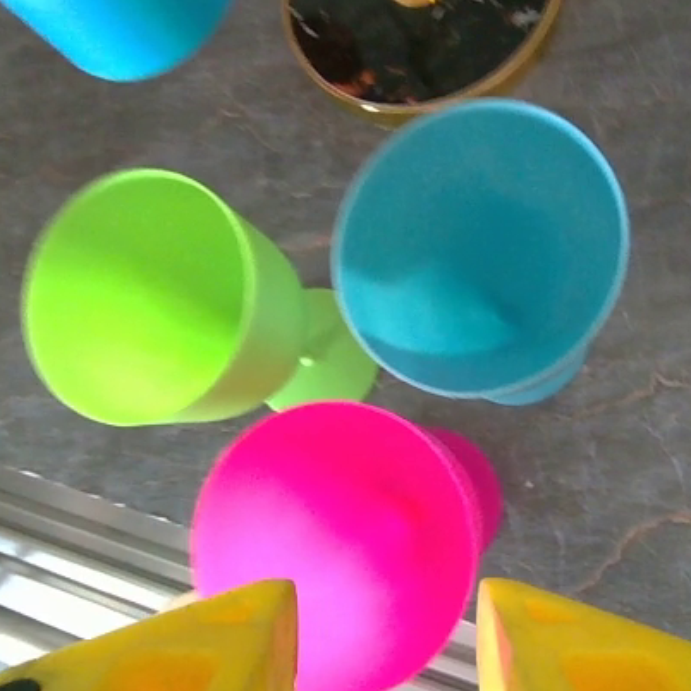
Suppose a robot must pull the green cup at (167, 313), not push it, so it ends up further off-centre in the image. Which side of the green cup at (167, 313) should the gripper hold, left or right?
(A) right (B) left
B
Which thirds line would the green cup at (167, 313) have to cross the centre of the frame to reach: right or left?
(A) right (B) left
A
